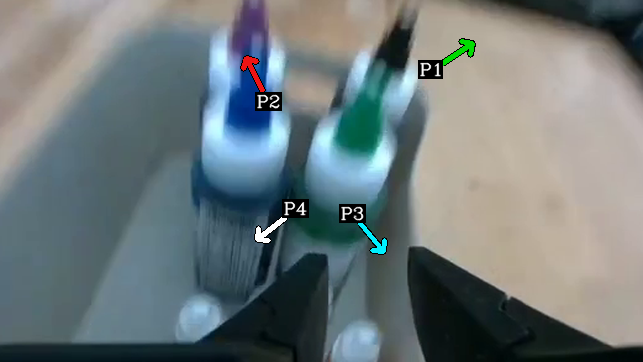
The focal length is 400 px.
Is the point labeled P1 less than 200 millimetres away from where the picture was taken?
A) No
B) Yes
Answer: A
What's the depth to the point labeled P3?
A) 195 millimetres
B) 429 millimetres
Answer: A
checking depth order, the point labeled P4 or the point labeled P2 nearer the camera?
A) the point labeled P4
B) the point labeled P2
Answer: B
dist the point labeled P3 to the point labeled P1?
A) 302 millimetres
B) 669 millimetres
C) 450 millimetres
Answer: A
